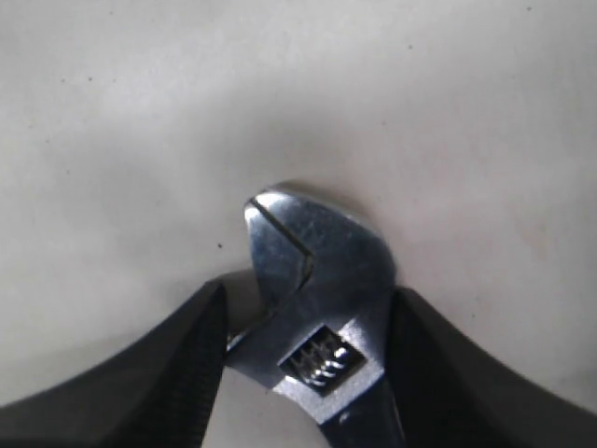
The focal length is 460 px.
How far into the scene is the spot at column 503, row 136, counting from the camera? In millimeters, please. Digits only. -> 118
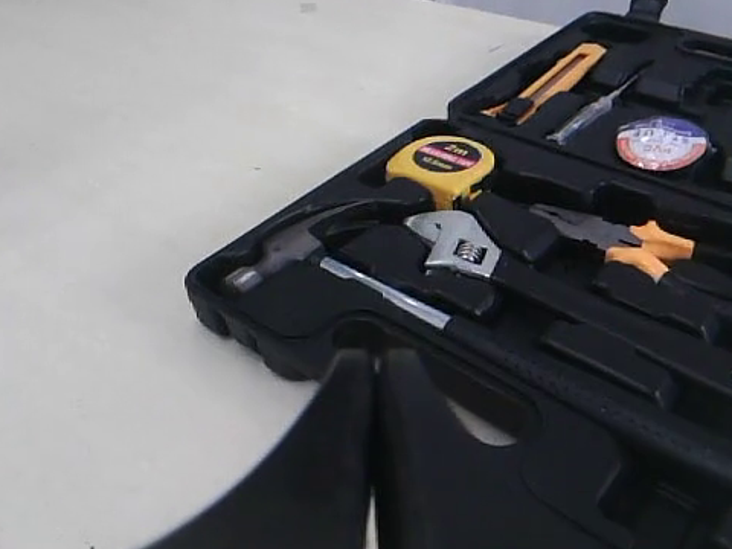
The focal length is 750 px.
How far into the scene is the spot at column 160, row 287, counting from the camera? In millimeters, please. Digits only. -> 414
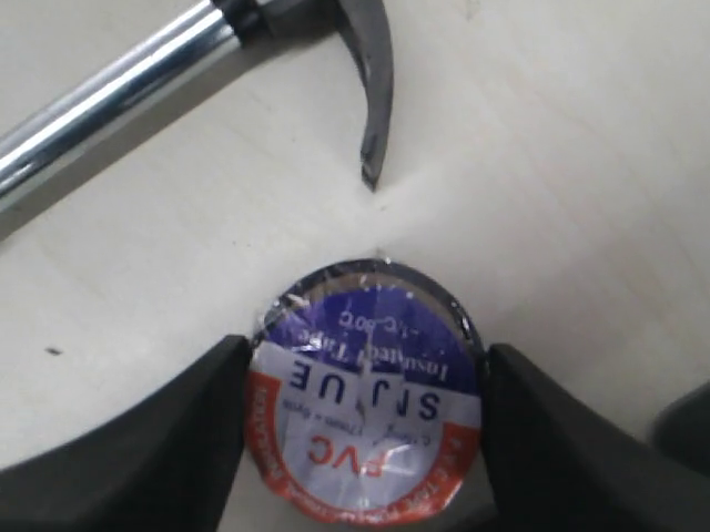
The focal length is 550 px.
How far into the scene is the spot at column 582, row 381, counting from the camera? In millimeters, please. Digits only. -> 134
